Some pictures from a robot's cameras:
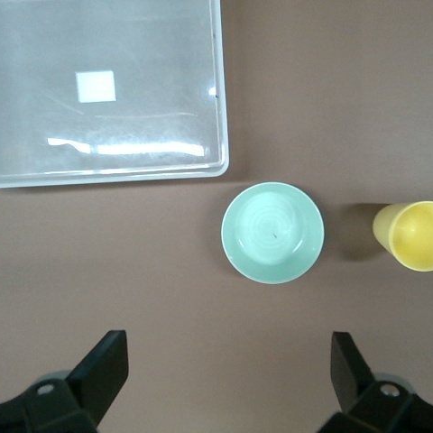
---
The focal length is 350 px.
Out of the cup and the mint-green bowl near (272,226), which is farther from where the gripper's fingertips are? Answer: The cup.
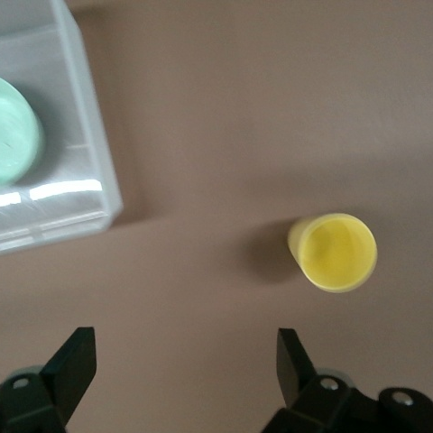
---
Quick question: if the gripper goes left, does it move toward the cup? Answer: No.
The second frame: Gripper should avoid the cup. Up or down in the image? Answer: Down.
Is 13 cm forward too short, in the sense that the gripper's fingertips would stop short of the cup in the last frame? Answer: Yes.
